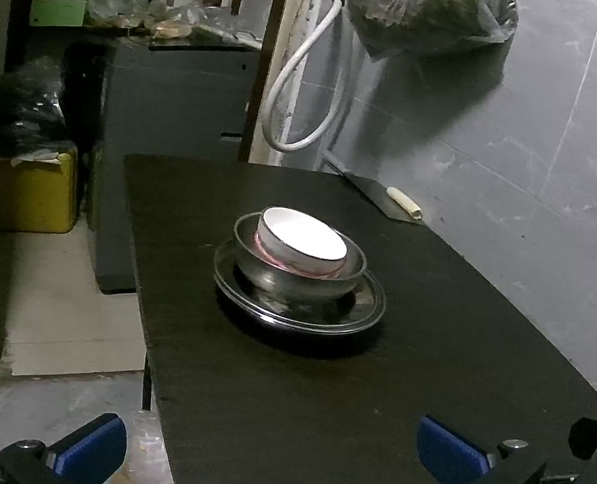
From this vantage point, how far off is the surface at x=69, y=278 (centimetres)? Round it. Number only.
158
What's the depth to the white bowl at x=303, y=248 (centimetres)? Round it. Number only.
40
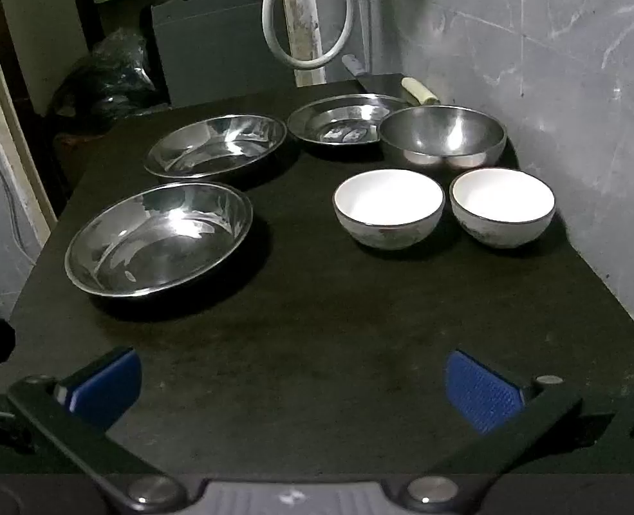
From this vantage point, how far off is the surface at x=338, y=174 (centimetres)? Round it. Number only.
49
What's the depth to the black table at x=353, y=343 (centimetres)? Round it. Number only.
31
